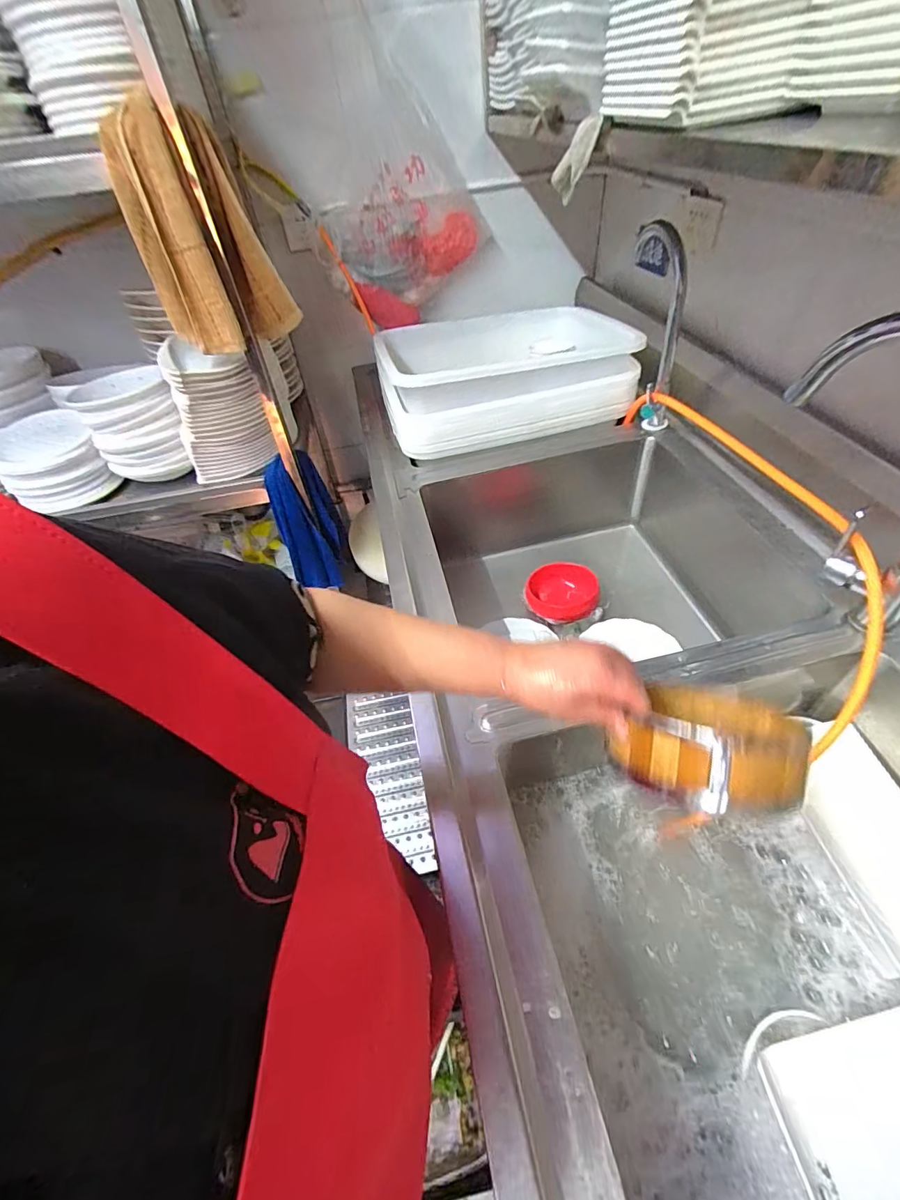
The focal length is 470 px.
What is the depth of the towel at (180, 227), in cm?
75.7
